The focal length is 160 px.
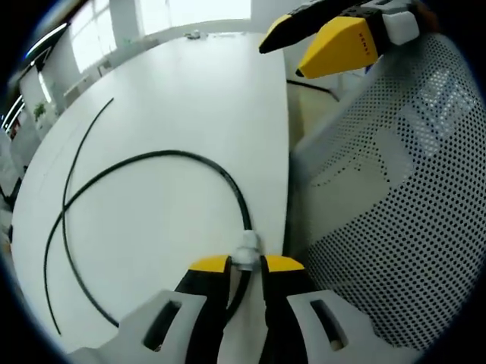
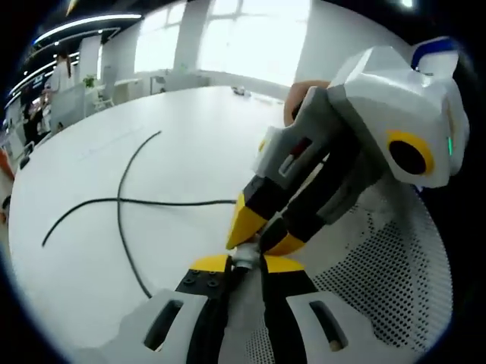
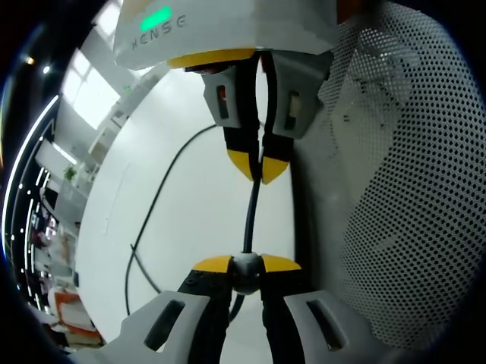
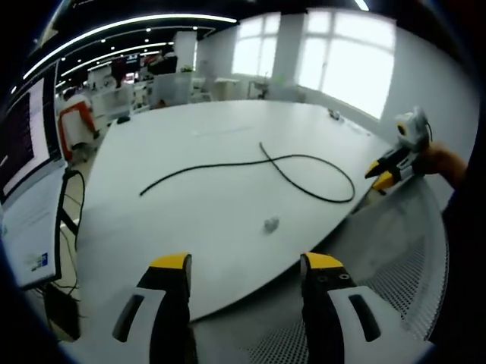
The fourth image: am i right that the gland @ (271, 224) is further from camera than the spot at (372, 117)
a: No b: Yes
a
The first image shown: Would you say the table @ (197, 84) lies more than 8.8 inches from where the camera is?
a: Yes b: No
a
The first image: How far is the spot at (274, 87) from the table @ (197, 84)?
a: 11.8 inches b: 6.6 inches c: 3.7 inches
b
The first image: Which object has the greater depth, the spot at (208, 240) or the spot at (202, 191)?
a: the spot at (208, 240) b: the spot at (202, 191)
b
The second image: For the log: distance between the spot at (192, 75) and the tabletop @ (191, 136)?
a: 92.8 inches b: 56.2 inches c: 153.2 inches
b
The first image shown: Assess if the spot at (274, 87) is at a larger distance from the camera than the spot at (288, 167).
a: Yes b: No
a
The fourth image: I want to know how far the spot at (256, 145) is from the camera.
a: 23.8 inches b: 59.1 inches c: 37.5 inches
a
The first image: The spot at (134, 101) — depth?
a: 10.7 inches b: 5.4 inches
a
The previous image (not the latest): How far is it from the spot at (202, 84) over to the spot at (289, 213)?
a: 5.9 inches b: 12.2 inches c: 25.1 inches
c
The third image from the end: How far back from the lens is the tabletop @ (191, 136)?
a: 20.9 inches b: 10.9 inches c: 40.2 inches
a
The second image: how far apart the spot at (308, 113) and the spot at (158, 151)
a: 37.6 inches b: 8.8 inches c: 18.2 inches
c
